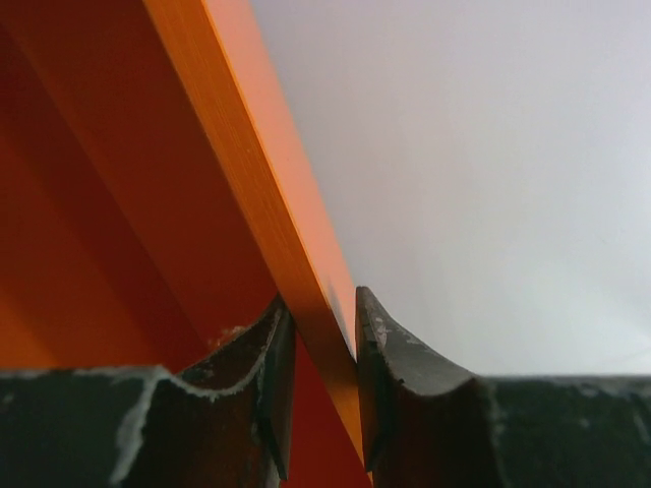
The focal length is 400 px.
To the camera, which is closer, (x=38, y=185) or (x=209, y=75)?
(x=209, y=75)

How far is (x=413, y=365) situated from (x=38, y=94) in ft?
0.877

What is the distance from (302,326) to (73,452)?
0.074 m

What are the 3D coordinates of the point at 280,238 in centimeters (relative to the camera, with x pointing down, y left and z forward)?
(-0.1, 1.4, 10.6)

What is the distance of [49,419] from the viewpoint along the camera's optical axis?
1.28 inches

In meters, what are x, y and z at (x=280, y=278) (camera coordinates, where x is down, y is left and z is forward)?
(0.010, 0.014, 0.111)

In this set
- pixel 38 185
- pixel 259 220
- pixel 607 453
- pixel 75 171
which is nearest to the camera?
pixel 607 453

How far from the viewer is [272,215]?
10.3 centimetres

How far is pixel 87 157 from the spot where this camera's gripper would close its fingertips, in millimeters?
203

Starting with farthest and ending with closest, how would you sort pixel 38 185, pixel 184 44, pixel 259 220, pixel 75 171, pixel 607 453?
pixel 75 171
pixel 38 185
pixel 259 220
pixel 184 44
pixel 607 453

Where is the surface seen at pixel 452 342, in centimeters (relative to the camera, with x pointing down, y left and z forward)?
(11.9, -14.6, 47.8)

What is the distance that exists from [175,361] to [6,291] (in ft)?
0.366

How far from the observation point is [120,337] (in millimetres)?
246

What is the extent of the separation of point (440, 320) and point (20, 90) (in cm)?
42.6

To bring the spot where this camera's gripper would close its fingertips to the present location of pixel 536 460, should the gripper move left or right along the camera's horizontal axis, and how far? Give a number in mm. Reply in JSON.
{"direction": "right", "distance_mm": 19}

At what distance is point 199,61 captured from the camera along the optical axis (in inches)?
3.30

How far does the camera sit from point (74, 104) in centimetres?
24.1

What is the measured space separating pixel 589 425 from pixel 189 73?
90 mm

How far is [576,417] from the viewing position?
3.3cm

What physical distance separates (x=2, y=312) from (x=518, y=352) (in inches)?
20.02

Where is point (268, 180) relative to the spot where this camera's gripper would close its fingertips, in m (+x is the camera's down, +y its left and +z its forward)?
(-0.035, 0.013, -0.050)

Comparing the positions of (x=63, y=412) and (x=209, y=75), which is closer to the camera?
(x=63, y=412)

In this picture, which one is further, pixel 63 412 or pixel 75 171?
pixel 75 171

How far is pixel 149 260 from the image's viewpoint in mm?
280

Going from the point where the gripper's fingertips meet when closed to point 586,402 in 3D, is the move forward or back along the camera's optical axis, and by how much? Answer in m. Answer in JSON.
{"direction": "back", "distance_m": 0.115}

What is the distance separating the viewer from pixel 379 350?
90 mm

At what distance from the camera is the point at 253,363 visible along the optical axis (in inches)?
3.19
